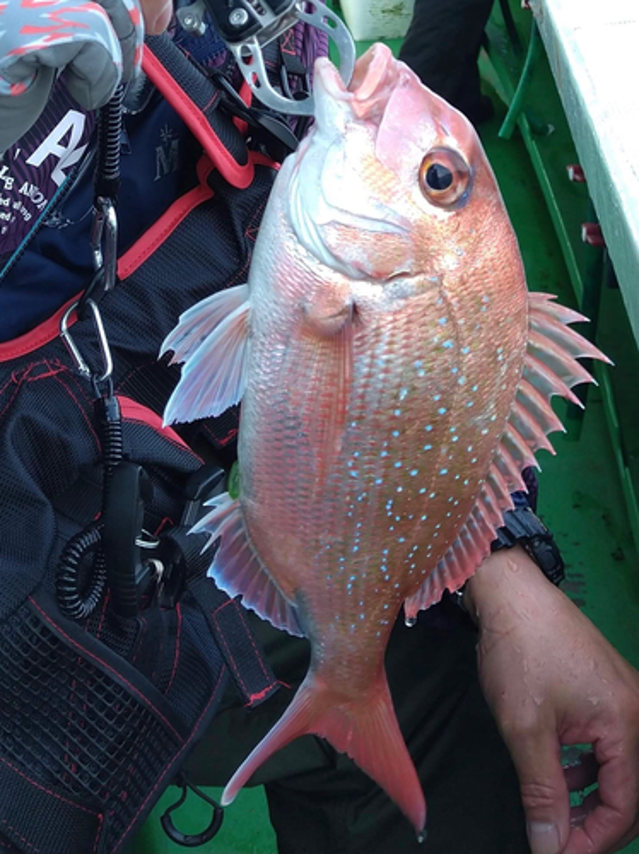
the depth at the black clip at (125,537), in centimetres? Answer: 64.7 centimetres
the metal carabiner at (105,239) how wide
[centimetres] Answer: 1.3 centimetres
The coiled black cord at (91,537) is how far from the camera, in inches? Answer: 26.2 inches
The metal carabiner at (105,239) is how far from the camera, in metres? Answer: 0.651 metres
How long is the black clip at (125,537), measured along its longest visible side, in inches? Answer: 3.2 inches
